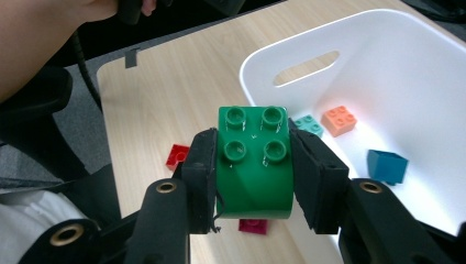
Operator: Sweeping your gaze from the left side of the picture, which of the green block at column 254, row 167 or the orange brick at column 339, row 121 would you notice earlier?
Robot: The green block
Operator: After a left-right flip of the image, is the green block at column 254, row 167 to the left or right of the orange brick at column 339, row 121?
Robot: Right
